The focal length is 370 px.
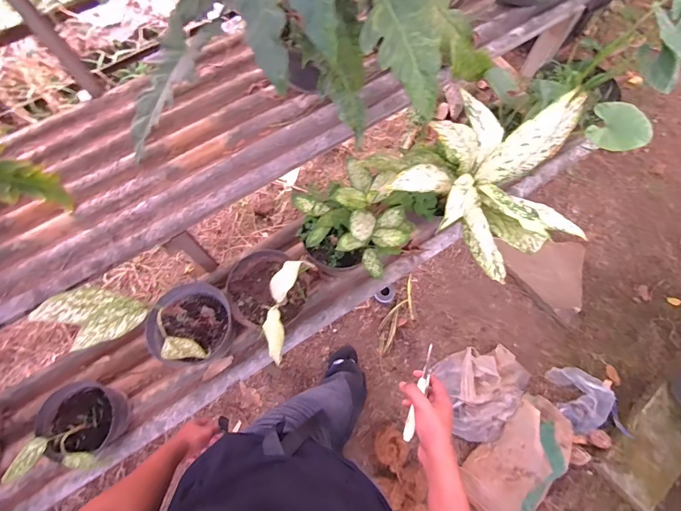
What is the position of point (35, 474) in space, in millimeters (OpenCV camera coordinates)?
(-835, 600, 1012)

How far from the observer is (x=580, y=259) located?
1603mm

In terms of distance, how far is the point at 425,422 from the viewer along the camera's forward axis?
569 millimetres

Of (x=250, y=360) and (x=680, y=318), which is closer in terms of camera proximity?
(x=250, y=360)

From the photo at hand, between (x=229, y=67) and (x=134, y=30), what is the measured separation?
0.929 m

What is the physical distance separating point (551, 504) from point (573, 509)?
6.9cm

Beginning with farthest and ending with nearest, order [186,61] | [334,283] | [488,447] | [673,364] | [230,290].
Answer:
[673,364]
[488,447]
[334,283]
[230,290]
[186,61]

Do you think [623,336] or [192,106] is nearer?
[192,106]

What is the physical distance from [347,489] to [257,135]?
2.882 feet

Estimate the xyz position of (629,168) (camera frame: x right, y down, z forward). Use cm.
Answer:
(146.1, -44.2, 187.1)

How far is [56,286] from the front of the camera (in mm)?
873

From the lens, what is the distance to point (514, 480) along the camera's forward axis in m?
1.228

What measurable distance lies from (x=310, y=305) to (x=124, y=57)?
139.9cm

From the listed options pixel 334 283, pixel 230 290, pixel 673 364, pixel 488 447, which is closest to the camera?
pixel 230 290

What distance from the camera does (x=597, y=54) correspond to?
113.1cm

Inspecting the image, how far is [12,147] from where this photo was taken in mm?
968

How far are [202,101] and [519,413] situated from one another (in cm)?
151.3

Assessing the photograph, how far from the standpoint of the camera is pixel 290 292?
1.022 meters

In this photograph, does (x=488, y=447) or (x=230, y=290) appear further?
(x=488, y=447)

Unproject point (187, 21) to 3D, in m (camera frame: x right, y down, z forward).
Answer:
(-0.360, -0.549, 0.867)

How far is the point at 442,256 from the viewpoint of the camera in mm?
1663

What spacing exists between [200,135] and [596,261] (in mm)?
1814

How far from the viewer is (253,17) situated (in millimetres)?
545
